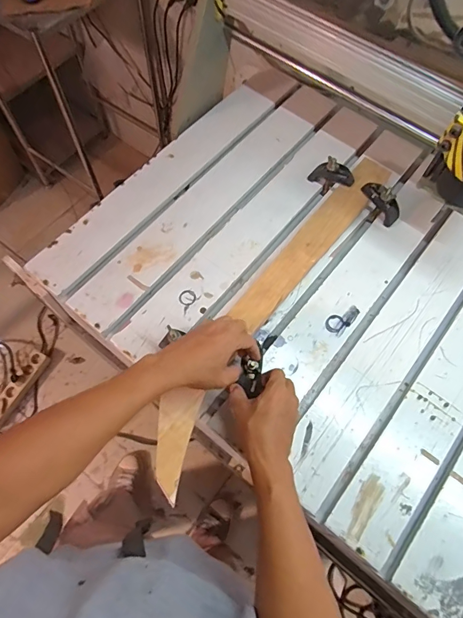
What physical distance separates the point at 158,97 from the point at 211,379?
124.9 cm

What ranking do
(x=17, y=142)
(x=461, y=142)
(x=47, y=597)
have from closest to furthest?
(x=47, y=597), (x=461, y=142), (x=17, y=142)

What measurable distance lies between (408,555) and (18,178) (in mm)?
1816

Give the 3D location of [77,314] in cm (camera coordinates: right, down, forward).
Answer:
(-25.3, 0.8, 66.7)

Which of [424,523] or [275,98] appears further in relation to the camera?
[275,98]

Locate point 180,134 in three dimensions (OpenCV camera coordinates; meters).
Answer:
(-0.105, -0.360, 0.840)

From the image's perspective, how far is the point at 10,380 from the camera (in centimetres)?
134.3

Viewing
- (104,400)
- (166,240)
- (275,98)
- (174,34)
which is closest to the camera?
(104,400)

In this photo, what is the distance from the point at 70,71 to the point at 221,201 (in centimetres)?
123.0

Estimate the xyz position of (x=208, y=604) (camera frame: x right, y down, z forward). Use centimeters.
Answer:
(-2.1, 28.0, 38.6)

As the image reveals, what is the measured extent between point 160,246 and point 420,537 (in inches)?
23.13

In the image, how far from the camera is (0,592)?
0.945 feet

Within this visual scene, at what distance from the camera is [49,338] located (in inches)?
58.10

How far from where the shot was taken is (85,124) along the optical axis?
1750mm

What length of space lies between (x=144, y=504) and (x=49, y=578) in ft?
3.227

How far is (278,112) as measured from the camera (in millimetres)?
859

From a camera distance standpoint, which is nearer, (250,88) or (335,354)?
(335,354)

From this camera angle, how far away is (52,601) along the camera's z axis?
305 millimetres

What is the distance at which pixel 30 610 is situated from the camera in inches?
10.99

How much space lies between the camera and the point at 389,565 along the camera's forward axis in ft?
1.745

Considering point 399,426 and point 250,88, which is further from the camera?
point 250,88

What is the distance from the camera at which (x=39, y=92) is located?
1.613 m

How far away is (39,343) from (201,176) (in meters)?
1.012
